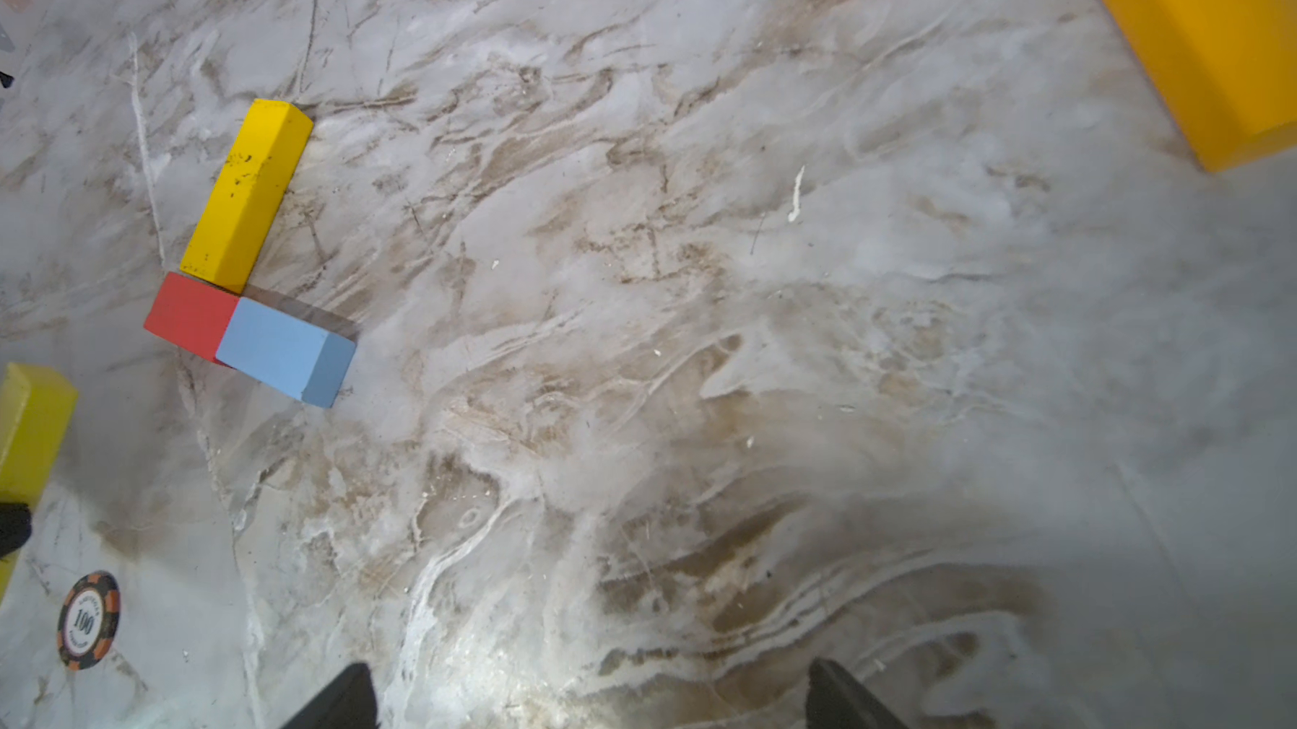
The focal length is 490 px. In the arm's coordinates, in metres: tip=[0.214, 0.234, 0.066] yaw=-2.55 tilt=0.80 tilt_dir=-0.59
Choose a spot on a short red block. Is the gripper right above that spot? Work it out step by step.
Short red block: pixel (192, 310)
Going straight down, the gripper lands at: (661, 643)
Error right in the picture ≈ -0.211 m
Error up in the picture ≈ 0.121 m
Picture right, in the arm's axes = (cos(yaw), sin(yaw)) = (cos(-2.55), sin(-2.55)) = (-0.830, -0.558)
Picture up, in the arm's axes = (-sin(yaw), cos(yaw)) = (0.558, -0.830)
Move = error right × picture right + error up × picture up = -0.211 × (-0.830, -0.558) + 0.121 × (0.558, -0.830) = (0.243, 0.017) m
Goal = tip + move = (0.214, 0.234) + (0.243, 0.017) = (0.457, 0.251) m
Length of the move = √(0.243² + 0.017²) = 0.244 m
Lined up (within 0.02 m)? 0.244 ≥ 0.02, so no
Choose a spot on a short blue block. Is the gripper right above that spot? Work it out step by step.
Short blue block: pixel (279, 349)
Going straight down, the gripper lands at: (661, 643)
Error right in the picture ≈ -0.152 m
Error up in the picture ≈ 0.097 m
Picture right, in the arm's axes = (cos(yaw), sin(yaw)) = (cos(-2.55), sin(-2.55)) = (-0.830, -0.558)
Picture up, in the arm's axes = (-sin(yaw), cos(yaw)) = (0.558, -0.830)
Move = error right × picture right + error up × picture up = -0.152 × (-0.830, -0.558) + 0.097 × (0.558, -0.830) = (0.180, 0.004) m
Goal = tip + move = (0.214, 0.234) + (0.180, 0.004) = (0.394, 0.238) m
Length of the move = √(0.180² + 0.004²) = 0.180 m
Lined up (within 0.02 m)? 0.180 ≥ 0.02, so no
